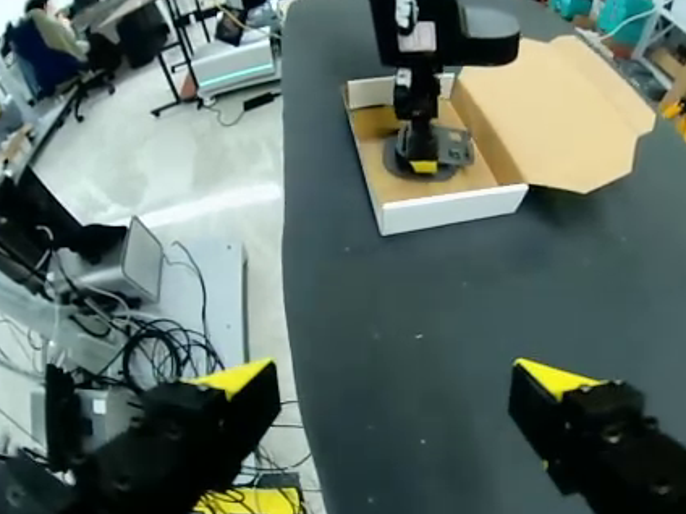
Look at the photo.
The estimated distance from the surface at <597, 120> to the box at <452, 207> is 0.19 m.
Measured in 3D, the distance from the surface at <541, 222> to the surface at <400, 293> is 0.17 m.
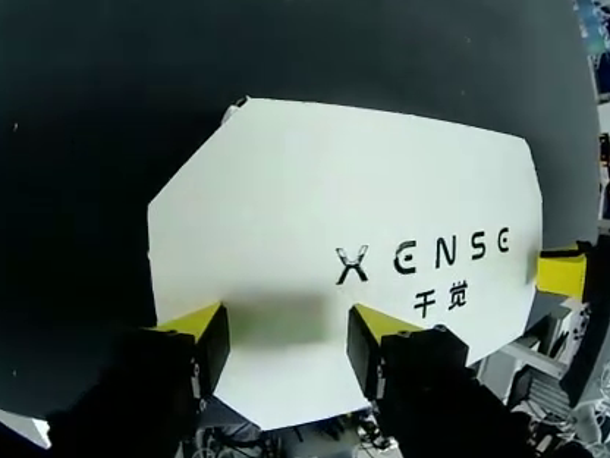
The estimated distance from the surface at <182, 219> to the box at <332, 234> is 0.06 m.
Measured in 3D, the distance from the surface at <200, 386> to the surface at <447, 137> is 0.15 m.
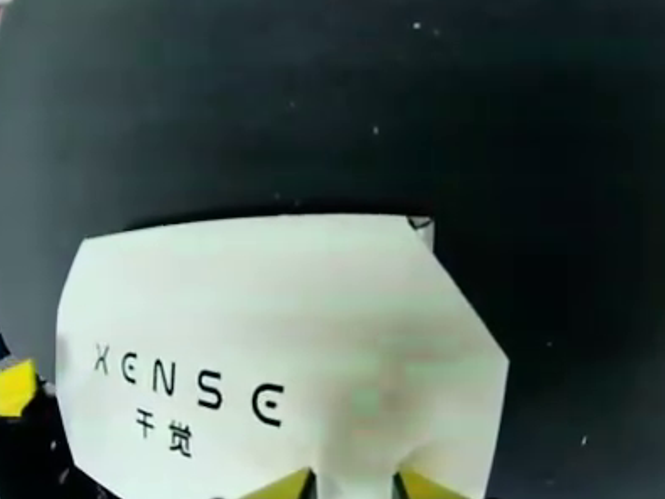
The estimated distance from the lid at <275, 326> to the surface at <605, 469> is 0.19 m.
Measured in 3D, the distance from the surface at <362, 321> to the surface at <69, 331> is 0.18 m.
